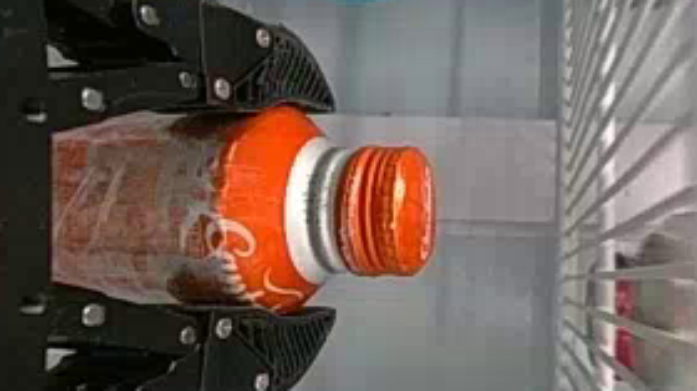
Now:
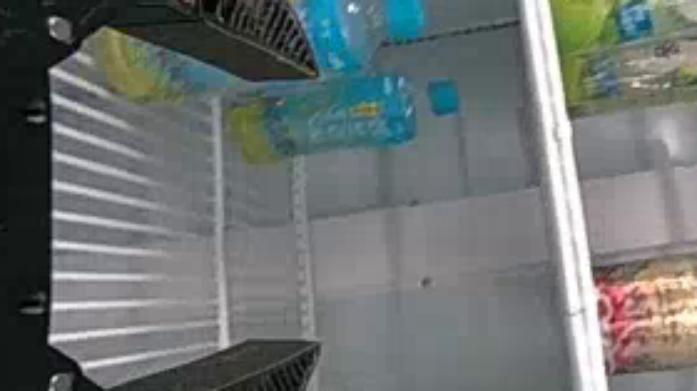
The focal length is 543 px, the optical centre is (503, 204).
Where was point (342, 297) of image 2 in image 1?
hidden
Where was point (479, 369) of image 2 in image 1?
[430, 355]
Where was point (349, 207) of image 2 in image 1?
hidden
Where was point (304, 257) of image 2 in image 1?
hidden
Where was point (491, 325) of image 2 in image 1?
[458, 297]
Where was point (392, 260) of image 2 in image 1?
hidden
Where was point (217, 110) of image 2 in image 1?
out of view
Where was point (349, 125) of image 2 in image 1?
out of view
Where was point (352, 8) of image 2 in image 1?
out of view
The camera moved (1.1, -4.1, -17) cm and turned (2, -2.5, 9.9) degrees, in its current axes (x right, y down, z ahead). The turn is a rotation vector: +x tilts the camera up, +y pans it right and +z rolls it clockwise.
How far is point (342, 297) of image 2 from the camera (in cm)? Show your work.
In image 1: hidden, so can't triangulate
Depth by eye ≈ 61.6 cm
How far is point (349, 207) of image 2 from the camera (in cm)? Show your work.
In image 1: hidden, so can't triangulate
Depth by eye ≈ 64.5 cm
